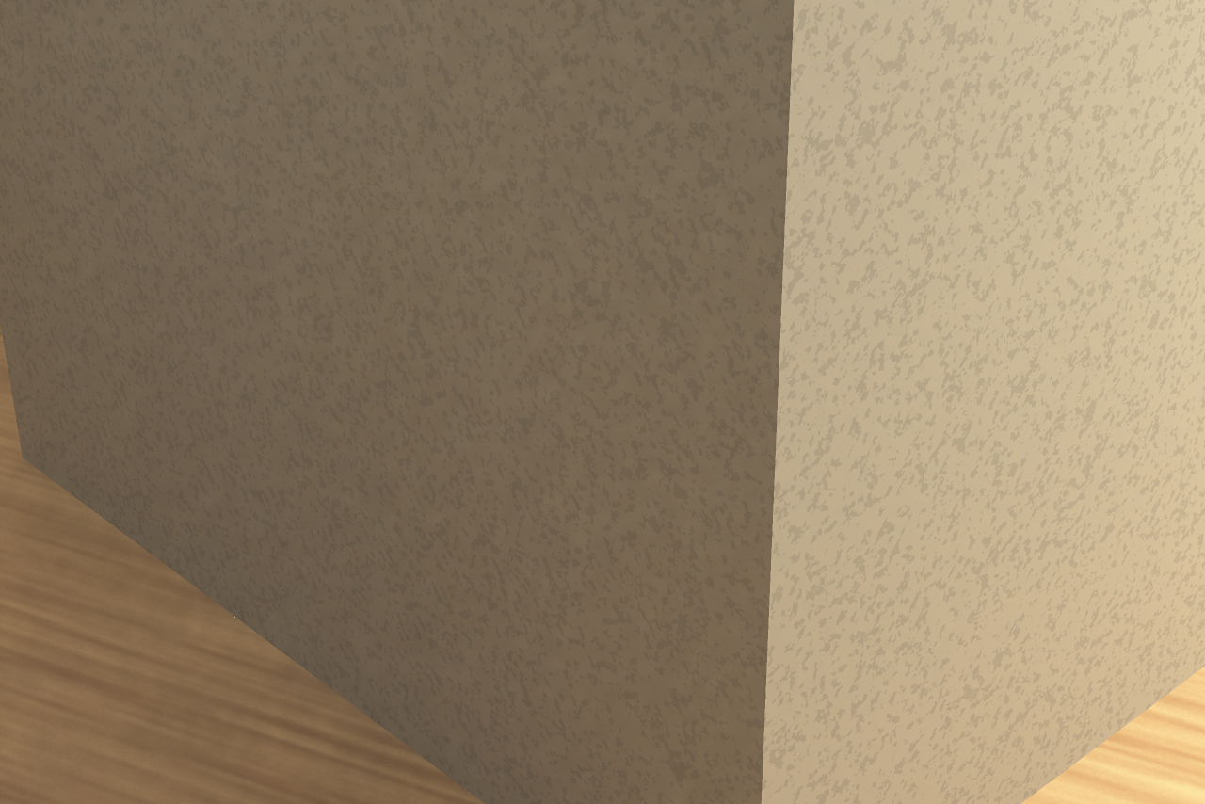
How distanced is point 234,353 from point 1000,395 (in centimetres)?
16.9

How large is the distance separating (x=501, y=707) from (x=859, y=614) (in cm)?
9.0

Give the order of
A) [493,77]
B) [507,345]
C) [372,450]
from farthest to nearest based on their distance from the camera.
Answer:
[372,450] > [507,345] > [493,77]

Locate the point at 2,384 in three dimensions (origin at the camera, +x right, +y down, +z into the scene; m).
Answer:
(-0.163, -0.005, 0.632)

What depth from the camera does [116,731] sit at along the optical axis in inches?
20.03

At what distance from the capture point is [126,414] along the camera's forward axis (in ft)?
1.791

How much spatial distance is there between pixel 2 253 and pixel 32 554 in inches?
2.89

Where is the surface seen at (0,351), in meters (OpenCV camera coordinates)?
(-0.167, -0.014, 0.647)

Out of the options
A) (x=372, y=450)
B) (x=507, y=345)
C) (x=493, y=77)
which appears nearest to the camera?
(x=493, y=77)

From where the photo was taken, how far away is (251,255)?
1.557 ft

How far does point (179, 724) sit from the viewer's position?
0.510 meters

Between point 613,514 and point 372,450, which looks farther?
point 372,450

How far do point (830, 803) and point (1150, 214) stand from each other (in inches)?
4.87

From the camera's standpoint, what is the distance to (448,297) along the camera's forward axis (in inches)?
16.81

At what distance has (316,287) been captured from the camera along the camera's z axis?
0.460 meters

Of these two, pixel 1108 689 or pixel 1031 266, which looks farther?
pixel 1108 689

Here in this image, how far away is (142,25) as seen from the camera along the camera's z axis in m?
0.473

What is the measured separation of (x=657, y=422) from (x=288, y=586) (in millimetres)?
151

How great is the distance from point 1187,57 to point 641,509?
0.416 ft

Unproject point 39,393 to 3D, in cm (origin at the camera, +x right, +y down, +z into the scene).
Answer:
(-14.0, -0.2, 57.8)

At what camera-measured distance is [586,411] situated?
408 millimetres

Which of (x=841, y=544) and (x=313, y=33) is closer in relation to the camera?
(x=841, y=544)

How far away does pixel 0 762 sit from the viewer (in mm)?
500
